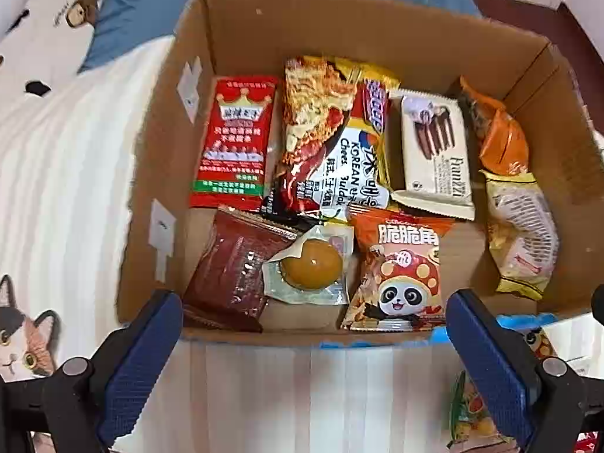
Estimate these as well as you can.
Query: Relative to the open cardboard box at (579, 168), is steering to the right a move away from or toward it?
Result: toward
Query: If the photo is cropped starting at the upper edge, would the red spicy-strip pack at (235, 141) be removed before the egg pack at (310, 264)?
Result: yes
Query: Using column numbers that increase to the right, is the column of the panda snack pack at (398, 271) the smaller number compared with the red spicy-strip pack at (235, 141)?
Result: no
